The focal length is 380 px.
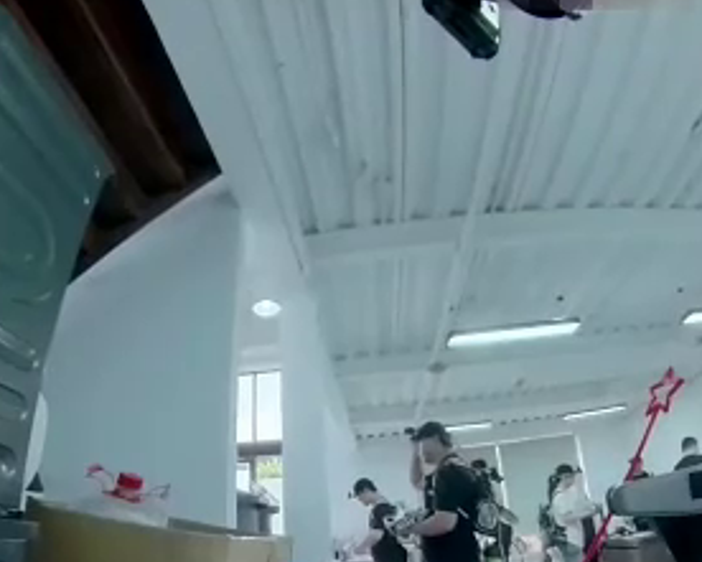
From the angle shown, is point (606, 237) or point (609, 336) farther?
point (609, 336)

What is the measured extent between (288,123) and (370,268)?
1.283 m

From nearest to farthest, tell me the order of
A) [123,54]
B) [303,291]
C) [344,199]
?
[123,54], [344,199], [303,291]

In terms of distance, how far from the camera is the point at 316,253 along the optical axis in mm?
2493

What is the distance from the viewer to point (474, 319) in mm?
3626

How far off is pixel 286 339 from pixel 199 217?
3.206ft

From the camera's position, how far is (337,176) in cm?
221.8

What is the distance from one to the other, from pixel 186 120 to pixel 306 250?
3.522 feet

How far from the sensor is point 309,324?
2.545 meters

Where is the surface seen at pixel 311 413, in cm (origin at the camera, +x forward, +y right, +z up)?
(218.2, -23.0, -78.6)

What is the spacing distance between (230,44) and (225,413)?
138.6cm

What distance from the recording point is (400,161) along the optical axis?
2178 mm

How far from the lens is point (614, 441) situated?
427.9 centimetres

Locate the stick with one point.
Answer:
(644, 441)

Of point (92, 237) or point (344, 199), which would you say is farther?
point (344, 199)

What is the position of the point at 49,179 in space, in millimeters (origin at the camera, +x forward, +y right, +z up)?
(655, -594, 238)

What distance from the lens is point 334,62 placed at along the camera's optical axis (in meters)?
1.698

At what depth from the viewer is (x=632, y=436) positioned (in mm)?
4257
